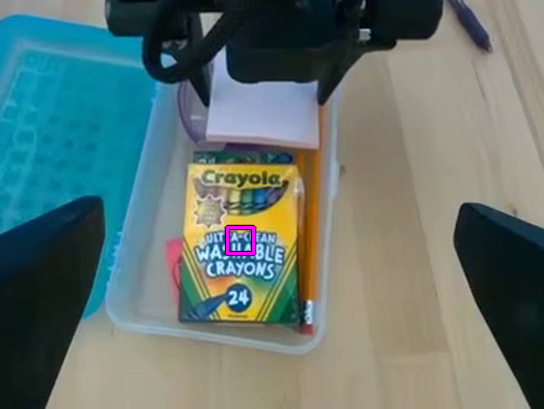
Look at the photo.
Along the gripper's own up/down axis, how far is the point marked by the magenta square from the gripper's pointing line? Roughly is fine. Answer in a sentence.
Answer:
Moving 103 millimetres down aligns it.
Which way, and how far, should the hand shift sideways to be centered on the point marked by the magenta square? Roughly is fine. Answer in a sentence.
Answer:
My estimate is 8 millimetres left.
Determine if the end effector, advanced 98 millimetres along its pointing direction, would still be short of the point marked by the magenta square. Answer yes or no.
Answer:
yes
